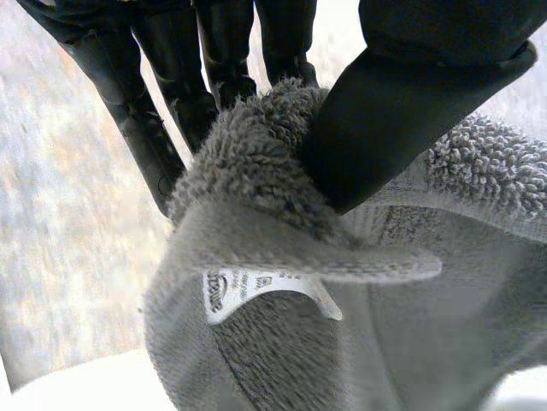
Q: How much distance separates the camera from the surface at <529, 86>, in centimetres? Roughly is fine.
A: 88 centimetres
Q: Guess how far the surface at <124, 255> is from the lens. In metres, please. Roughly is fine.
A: 0.66 metres
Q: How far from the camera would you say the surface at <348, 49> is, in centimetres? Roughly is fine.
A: 75 centimetres
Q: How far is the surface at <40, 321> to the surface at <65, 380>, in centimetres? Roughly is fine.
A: 12 centimetres
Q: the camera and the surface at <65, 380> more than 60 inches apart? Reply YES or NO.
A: NO
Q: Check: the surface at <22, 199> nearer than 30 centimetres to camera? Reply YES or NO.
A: NO
